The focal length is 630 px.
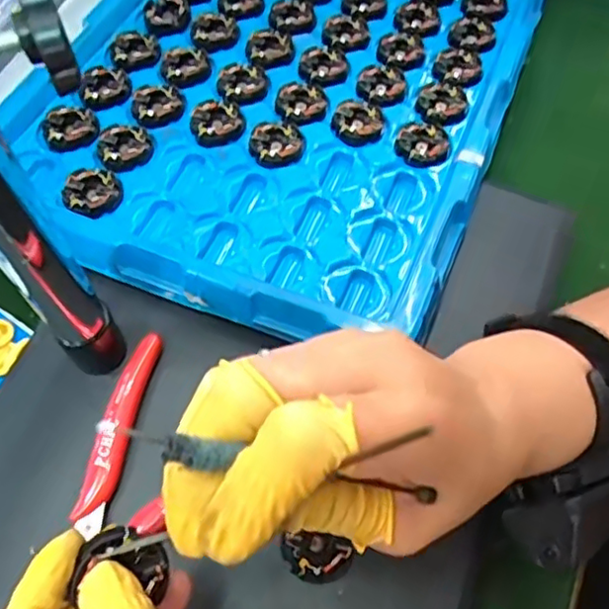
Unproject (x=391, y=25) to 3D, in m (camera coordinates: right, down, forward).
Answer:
(0.061, -0.194, 0.438)

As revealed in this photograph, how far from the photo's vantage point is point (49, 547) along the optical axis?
204mm

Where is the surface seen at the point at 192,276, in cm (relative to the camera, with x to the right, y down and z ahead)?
(-5.5, -1.4, 31.1)

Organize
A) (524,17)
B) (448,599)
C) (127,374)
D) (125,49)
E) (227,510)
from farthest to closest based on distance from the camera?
(524,17), (125,49), (127,374), (448,599), (227,510)

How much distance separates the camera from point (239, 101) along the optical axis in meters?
0.39

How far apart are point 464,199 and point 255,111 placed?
139mm

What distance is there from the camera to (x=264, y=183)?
361 millimetres

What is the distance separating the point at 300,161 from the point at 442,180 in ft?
0.28

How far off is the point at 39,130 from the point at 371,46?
0.22m

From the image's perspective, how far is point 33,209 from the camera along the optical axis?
31.8 cm

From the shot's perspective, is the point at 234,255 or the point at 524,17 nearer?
the point at 234,255

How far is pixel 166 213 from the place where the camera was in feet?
1.16

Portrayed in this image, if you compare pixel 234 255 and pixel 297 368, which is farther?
pixel 234 255

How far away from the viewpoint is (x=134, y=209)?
34.8cm

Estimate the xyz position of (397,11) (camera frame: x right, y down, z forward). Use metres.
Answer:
(0.066, -0.208, 0.446)

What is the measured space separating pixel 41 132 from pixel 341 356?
11.15 inches

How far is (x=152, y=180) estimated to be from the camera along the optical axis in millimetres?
359

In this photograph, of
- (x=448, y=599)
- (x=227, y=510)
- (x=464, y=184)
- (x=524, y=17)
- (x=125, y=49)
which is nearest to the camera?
(x=227, y=510)

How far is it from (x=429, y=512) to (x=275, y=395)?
0.07 metres

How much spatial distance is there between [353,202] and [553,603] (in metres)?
0.22

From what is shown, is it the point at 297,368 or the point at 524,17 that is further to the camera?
the point at 524,17

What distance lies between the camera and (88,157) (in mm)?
366

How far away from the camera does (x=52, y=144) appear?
0.37m
